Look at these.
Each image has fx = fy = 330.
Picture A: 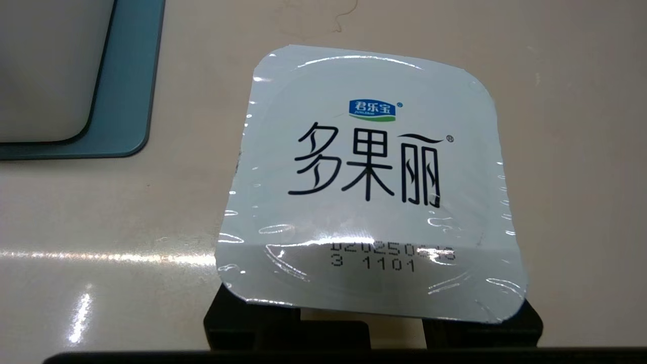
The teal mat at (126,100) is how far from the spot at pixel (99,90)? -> 0.5 inches
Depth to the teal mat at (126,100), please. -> 6.2 inches
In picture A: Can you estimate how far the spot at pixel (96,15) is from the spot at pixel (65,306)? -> 5.2 inches
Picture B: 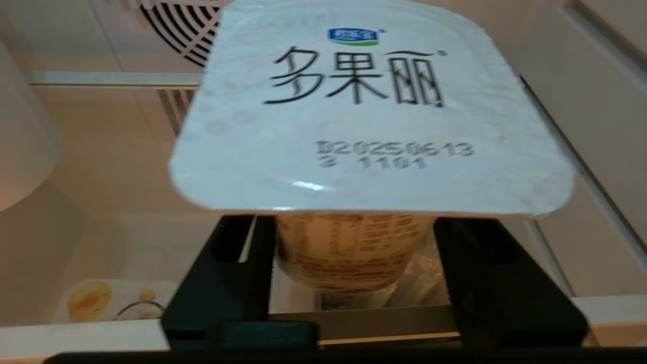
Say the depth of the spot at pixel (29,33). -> 9.7 inches
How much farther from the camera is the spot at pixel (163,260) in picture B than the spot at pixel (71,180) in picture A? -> 7.2 inches
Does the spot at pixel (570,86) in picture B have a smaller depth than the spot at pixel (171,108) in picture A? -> nope
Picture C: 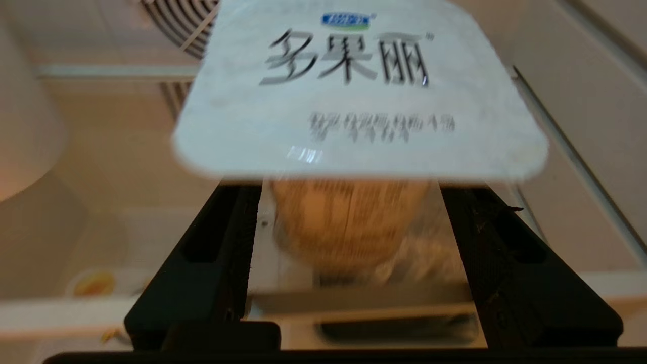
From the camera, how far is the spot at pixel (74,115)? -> 11.0 inches
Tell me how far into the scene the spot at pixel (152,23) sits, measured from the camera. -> 9.6 inches
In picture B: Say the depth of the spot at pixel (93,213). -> 13.3 inches
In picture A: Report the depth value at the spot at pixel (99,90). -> 6.2 inches
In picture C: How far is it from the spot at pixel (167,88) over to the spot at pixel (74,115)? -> 3.5 inches
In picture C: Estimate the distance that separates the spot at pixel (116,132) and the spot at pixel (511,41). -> 14.0 inches
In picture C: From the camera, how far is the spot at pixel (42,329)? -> 5.9 inches
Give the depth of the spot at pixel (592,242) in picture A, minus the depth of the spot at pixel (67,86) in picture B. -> -3.6 inches
